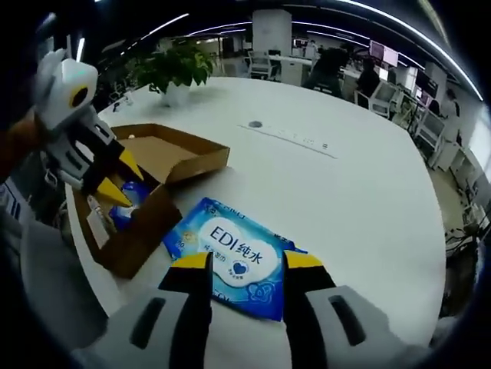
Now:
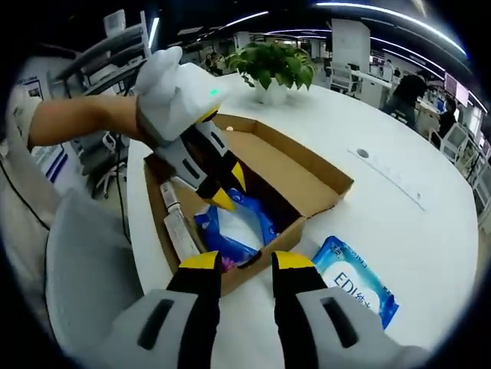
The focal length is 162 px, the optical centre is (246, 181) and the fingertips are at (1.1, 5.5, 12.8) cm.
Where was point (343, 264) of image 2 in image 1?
[218, 220]
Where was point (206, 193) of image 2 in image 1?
[91, 184]
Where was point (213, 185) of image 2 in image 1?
[97, 175]
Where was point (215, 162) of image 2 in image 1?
[102, 153]
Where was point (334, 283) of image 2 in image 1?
[210, 237]
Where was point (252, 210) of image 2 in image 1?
[139, 193]
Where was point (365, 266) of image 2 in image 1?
[243, 217]
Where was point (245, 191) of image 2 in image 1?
[142, 180]
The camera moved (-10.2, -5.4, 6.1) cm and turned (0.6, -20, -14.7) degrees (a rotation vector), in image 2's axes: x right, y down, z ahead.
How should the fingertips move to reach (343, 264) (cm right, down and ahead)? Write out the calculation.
In image 1: (218, 220)
Lens distortion: too large to triangulate
Depth by eye: about 16.3 cm
Right of the camera: about 12.7 cm
Down from the camera: about 10.9 cm
From the fingertips = (right, down, depth) - fingertips = (12.7, 10.9, 16.3) - (1.1, 5.5, 12.8) = (11.6, 5.4, 3.5) cm
Between the fingers? no
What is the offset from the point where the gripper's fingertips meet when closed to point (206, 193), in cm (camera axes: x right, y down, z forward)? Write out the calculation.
In image 1: (91, 184)
Lens distortion: too large to triangulate
Depth by eye: about 18.9 cm
Right of the camera = (x - centre x) * depth / focal length = (206 - 246) * 18.9 / 162 = -4.7 cm
Down from the camera = (y - centre y) * depth / focal length = (193 - 181) * 18.9 / 162 = 1.4 cm
From the fingertips = (right, down, depth) - fingertips = (-4.7, 1.4, 18.9) - (1.1, 5.5, 12.8) = (-5.8, -4.1, 6.1) cm
Between the fingers? no
